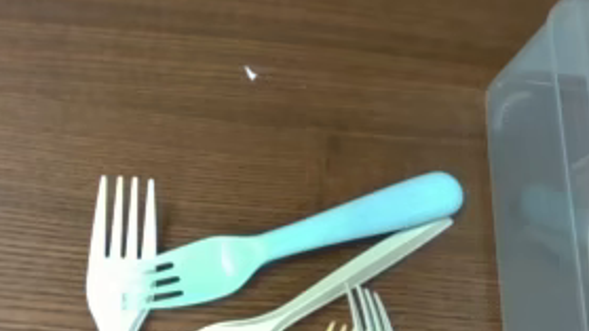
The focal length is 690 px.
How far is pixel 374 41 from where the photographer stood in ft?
1.14

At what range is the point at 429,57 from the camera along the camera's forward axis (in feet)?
1.15

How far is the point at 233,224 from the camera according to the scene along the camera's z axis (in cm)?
29.5

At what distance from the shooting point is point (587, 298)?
9.65 inches

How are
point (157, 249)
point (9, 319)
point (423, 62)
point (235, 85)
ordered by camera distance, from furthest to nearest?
point (423, 62), point (235, 85), point (157, 249), point (9, 319)

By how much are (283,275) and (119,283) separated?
0.07 metres

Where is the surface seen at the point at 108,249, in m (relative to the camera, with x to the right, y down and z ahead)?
(-0.075, 0.034, 0.278)

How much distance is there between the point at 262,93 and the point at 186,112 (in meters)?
0.04

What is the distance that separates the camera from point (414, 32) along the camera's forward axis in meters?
0.35

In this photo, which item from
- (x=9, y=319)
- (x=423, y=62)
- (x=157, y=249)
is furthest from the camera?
(x=423, y=62)

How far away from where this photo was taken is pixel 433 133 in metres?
0.33

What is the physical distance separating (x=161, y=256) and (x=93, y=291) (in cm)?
3.0

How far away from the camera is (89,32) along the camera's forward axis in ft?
1.03

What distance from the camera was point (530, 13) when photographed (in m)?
0.38

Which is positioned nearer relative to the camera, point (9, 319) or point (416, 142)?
point (9, 319)

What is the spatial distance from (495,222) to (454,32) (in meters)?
0.10

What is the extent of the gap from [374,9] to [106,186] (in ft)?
0.53

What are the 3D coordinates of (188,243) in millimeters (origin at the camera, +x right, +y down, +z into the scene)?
(-44, 33, 287)

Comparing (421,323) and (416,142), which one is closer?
(421,323)

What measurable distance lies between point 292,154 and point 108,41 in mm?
98

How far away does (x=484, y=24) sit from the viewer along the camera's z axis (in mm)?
366

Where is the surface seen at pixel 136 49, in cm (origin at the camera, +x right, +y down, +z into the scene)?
(-7.2, -5.3, 31.6)

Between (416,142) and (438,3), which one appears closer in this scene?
(416,142)
